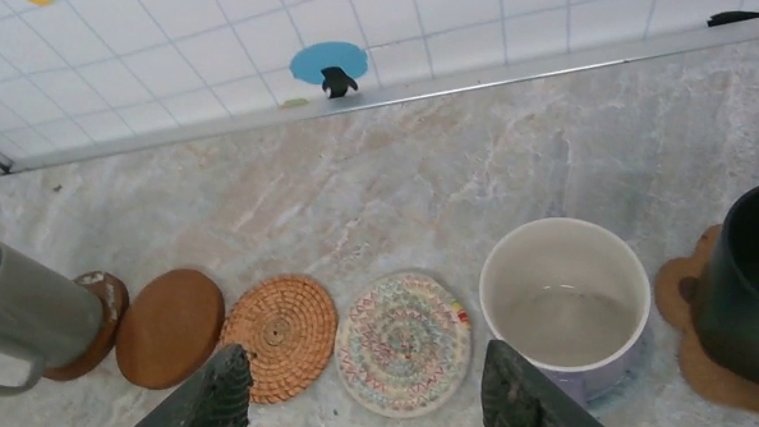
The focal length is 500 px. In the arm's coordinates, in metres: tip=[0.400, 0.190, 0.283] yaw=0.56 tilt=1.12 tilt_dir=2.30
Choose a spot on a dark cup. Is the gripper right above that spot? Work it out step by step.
Dark cup: at (734, 289)
Where the gripper would land: below the image
Error right in the image: about 0.126 m
Error up in the image: about 0.075 m
Image right, in the arm's axes = (cos(yaw), sin(yaw)) = (cos(0.56), sin(0.56)) = (0.847, 0.531)
Image up, in the arm's axes = (-sin(yaw), cos(yaw)) = (-0.531, 0.847)
Move = error right * image right + error up * image up = 0.126 * (0.847, 0.531) + 0.075 * (-0.531, 0.847) = (0.067, 0.130) m
New position = tip + move = (0.400, 0.190) + (0.067, 0.130) = (0.467, 0.320) m
Distance to move = sqrt(0.067^2 + 0.130^2) = 0.146 m
Lined up (within 0.02 m)? 0.146 >= 0.02, so no
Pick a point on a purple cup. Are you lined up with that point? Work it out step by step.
Purple cup: at (564, 303)
Where the gripper would land: below the image
Error right in the image: about 0.052 m
Error up in the image: about 0.111 m
Image right, in the arm's axes = (cos(yaw), sin(yaw)) = (cos(0.56), sin(0.56)) = (0.847, 0.531)
Image up, in the arm's axes = (-sin(yaw), cos(yaw)) = (-0.531, 0.847)
Move = error right * image right + error up * image up = 0.052 * (0.847, 0.531) + 0.111 * (-0.531, 0.847) = (-0.015, 0.122) m
New position = tip + move = (0.400, 0.190) + (-0.015, 0.122) = (0.385, 0.312) m
Distance to move = sqrt((-0.015)^2 + 0.122^2) = 0.123 m
Lined up (within 0.02 m)? 0.123 >= 0.02, so no
